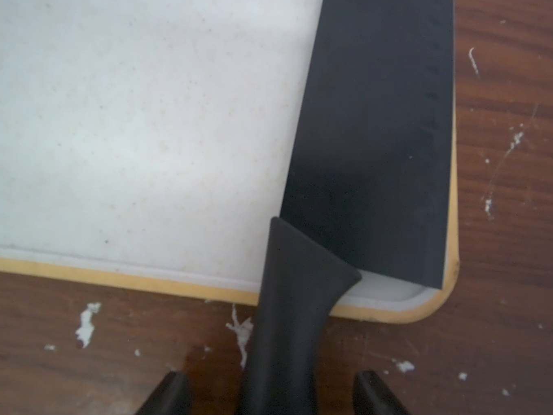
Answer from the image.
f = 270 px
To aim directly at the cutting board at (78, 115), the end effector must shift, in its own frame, up.
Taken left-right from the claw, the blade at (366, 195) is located 1.7 in right.
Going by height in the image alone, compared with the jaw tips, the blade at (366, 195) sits higher.
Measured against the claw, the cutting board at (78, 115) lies left.
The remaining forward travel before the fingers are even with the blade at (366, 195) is 1.7 in.
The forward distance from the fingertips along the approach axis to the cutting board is 2.3 in.
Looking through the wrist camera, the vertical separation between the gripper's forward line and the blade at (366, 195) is 1.8 in up.
